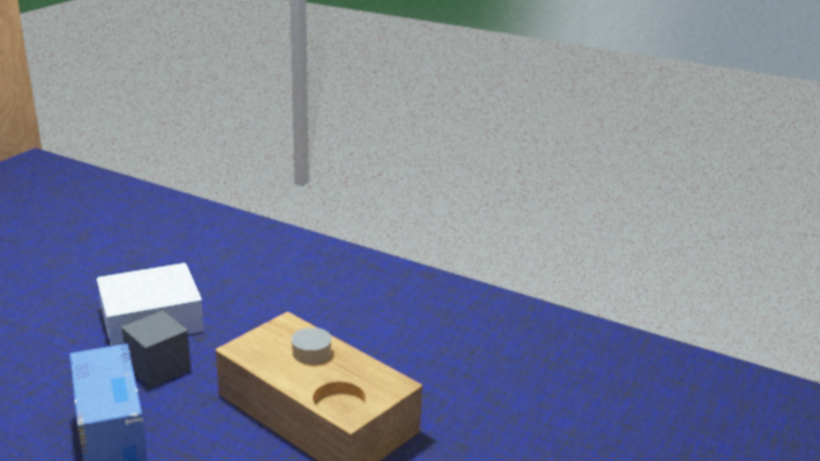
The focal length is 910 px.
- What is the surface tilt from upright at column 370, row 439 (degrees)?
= 0
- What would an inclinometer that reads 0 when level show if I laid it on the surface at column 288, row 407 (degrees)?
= 90
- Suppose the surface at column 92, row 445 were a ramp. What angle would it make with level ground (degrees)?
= 90
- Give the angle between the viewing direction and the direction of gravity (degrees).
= 63
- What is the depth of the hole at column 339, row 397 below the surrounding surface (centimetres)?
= 1.2
